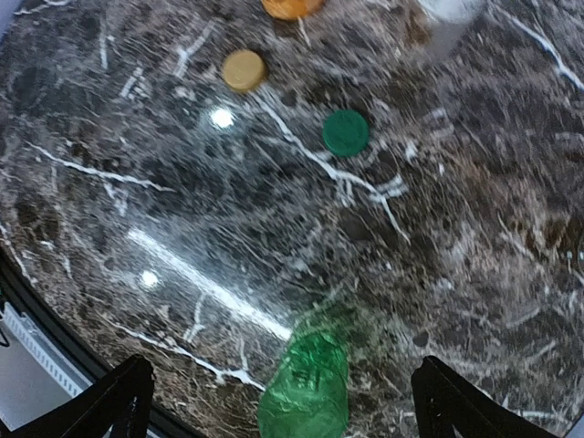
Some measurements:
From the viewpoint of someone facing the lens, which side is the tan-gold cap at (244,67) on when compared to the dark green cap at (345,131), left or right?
right

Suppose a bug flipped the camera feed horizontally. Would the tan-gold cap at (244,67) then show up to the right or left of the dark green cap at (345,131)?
right

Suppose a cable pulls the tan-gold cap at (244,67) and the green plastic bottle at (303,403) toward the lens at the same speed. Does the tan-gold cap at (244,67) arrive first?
no

